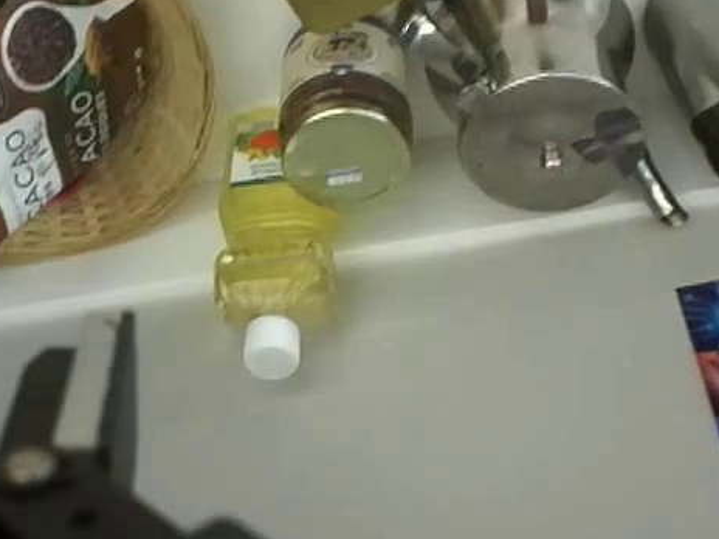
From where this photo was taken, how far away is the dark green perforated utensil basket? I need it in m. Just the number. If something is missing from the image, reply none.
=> none
